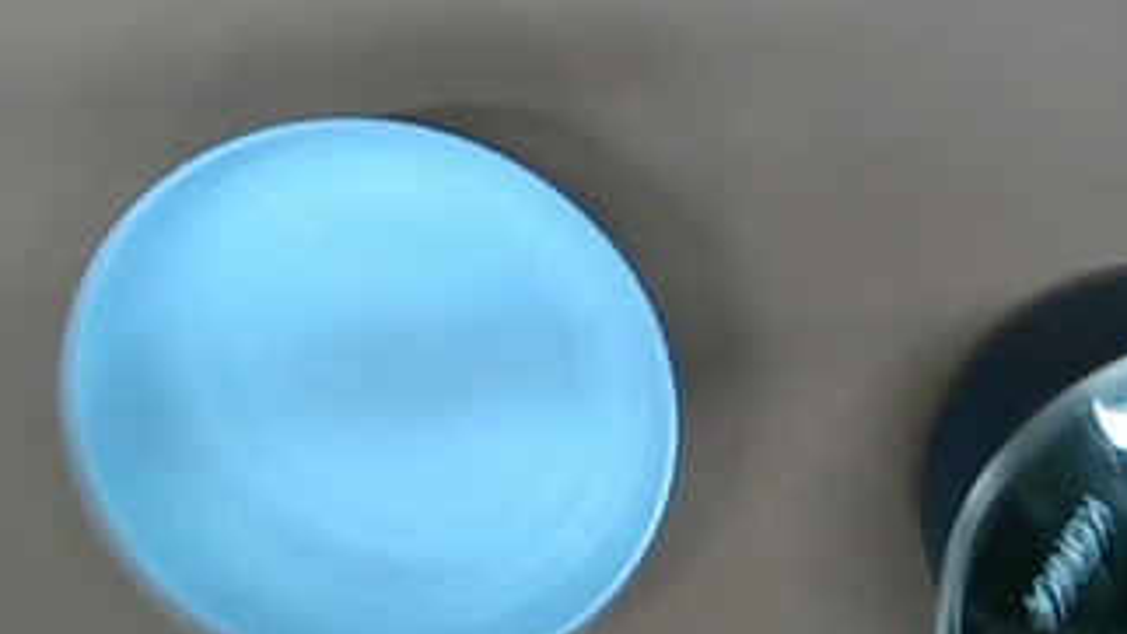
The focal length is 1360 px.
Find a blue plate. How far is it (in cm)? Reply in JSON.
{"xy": [369, 390], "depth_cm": 46.7}
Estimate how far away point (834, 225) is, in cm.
44.8
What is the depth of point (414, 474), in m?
0.473
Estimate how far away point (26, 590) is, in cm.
49.0
